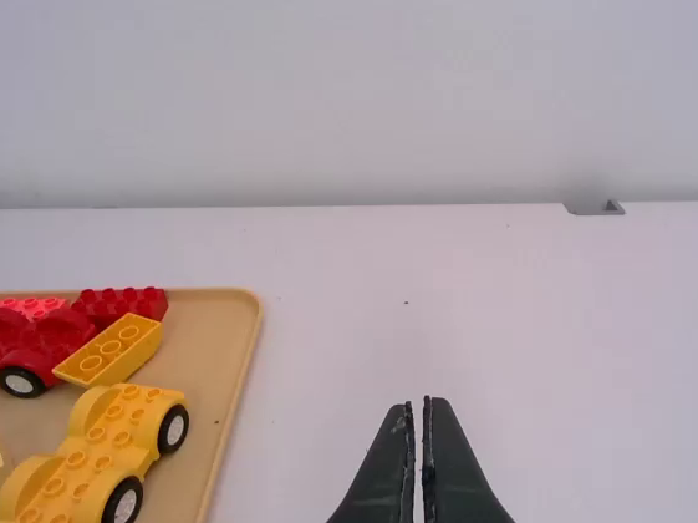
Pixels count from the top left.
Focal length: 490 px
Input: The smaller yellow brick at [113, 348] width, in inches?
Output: ~1.4 inches
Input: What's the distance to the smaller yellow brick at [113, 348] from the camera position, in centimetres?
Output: ~33.3 centimetres
